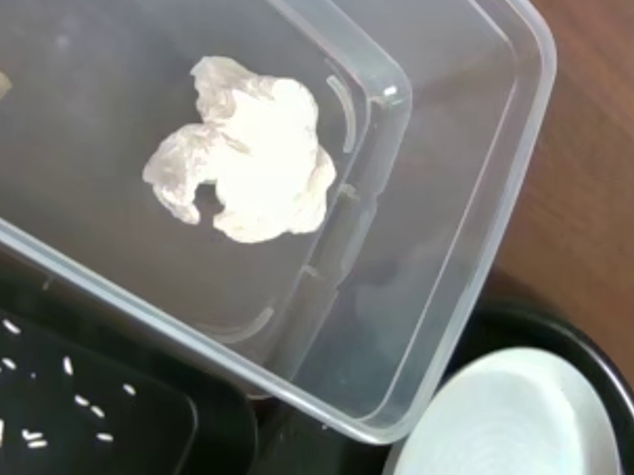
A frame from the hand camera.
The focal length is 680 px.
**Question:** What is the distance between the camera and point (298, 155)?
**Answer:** 28.2 cm

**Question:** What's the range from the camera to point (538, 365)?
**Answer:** 39.9 cm

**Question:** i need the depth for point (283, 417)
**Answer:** 32.0 cm

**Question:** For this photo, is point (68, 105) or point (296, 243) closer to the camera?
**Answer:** Point (68, 105)

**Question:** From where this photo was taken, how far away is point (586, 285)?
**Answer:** 45.8 cm

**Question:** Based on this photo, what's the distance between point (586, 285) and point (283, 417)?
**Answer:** 24.6 cm

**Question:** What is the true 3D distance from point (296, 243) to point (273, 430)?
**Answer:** 9.0 cm

